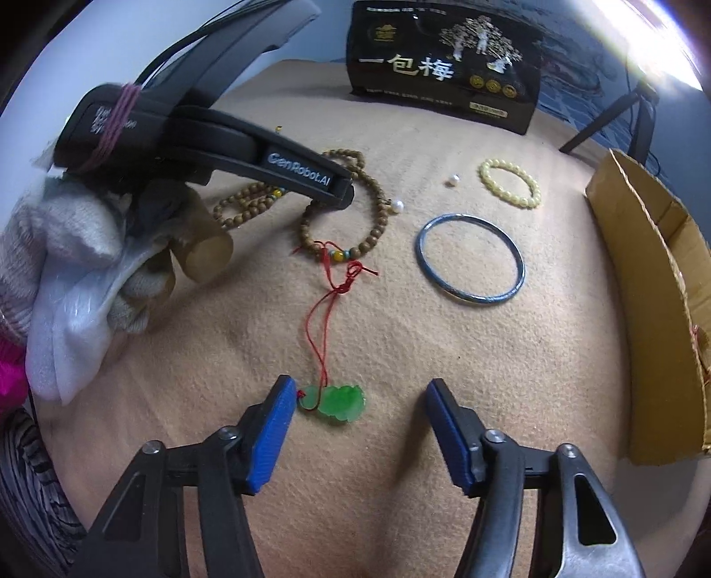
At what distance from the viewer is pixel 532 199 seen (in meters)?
0.175

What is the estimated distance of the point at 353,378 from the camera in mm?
126

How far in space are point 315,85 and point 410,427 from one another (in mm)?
472

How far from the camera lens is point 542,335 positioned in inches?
5.04

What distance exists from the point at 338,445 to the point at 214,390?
71 millimetres

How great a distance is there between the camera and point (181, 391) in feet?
0.412

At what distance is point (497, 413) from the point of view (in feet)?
0.368

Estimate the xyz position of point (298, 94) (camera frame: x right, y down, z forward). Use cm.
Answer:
(-8.9, -32.0, 30.9)

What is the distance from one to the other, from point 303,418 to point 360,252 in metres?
0.095

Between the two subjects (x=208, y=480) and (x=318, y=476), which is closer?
(x=208, y=480)

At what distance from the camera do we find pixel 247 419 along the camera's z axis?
85 mm

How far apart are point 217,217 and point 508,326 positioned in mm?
213

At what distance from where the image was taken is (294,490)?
0.334 ft

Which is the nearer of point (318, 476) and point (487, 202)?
point (318, 476)

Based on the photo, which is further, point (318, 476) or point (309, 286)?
point (309, 286)

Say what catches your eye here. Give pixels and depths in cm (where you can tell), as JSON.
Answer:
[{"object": "pale yellow bead bracelet", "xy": [511, 182]}, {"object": "red cord", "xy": [325, 311]}, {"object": "cardboard box", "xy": [649, 303]}, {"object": "blue bangle", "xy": [471, 258]}, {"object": "cloth", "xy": [400, 334], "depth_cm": 13.4}, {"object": "beads", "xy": [342, 231], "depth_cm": 16.8}]

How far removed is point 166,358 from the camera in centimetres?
13.5

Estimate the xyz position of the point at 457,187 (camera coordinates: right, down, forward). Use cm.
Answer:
(7.7, -9.3, 18.7)
